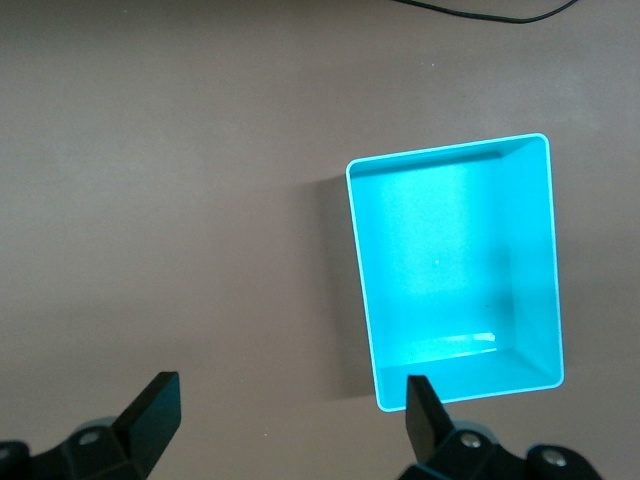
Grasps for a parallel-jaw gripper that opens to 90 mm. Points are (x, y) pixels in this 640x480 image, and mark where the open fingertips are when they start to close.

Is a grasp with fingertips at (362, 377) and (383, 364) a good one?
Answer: Yes

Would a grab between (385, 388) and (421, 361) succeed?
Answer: No

